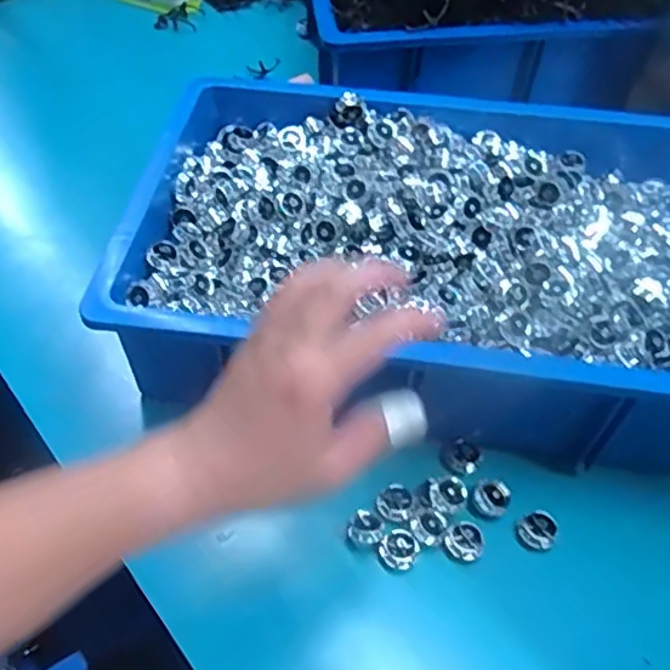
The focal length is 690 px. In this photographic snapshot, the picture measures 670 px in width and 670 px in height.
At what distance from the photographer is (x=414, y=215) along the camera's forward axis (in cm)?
55.9

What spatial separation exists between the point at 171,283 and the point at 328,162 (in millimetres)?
202

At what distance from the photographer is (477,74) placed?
802mm

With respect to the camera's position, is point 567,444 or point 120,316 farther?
point 567,444

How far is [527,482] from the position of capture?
50.1cm

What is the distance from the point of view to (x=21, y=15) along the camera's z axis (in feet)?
3.36

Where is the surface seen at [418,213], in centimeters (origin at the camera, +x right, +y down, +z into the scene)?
(6.4, -9.7, 55.9)

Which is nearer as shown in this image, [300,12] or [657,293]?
[657,293]

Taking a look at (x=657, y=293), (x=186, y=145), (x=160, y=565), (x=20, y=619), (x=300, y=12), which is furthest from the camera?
(x=300, y=12)

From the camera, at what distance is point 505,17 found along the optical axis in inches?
30.01

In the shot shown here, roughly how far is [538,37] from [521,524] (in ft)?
1.82

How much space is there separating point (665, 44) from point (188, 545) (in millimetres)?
702

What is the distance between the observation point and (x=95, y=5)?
1033 millimetres

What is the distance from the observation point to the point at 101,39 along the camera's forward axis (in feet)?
3.24

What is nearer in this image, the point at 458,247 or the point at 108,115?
the point at 458,247

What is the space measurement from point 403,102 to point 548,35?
240mm

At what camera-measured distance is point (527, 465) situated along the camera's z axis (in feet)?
1.68

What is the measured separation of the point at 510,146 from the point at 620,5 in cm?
30.4

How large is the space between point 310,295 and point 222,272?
0.22 meters

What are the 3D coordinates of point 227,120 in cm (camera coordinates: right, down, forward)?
(-10.5, -20.5, 65.8)

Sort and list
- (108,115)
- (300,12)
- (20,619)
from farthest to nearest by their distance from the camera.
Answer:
(300,12)
(108,115)
(20,619)

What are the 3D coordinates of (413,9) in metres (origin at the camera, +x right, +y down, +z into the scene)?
(0.081, -0.348, 0.757)

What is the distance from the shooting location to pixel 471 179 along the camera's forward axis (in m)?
0.58
